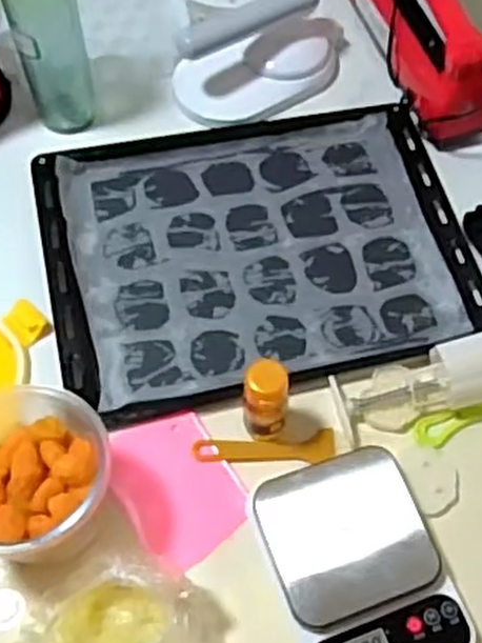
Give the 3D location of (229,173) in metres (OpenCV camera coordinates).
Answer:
(-0.010, -0.150, 0.843)

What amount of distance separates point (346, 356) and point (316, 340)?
1.25 inches

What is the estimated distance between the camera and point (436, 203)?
0.81 metres

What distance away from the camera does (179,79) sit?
0.89m

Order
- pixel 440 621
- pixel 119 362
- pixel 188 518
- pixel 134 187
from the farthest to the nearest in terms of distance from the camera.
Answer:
pixel 134 187
pixel 119 362
pixel 188 518
pixel 440 621

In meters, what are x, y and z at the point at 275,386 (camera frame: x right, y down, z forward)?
(0.027, 0.051, 0.630)

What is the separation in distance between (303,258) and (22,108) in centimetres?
34.8

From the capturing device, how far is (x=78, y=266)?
0.77 m

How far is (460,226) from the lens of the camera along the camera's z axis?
2.609ft

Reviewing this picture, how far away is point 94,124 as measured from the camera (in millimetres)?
897

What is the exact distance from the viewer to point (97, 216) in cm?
81.1

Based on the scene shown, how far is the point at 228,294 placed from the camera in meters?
0.77

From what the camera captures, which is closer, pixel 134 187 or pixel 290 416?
pixel 290 416

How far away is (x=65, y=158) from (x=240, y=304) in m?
0.23

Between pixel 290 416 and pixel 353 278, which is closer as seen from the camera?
pixel 290 416

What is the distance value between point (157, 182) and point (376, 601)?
1.520ft

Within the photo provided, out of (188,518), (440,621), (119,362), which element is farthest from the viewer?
(119,362)

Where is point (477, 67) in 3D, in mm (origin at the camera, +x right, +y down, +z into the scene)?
(231, -247, 789)

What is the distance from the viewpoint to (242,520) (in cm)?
65.9

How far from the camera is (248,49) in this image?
91.0 centimetres

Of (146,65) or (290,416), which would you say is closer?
(290,416)

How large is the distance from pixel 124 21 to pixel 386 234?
1.293 ft

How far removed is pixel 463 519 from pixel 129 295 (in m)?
0.36
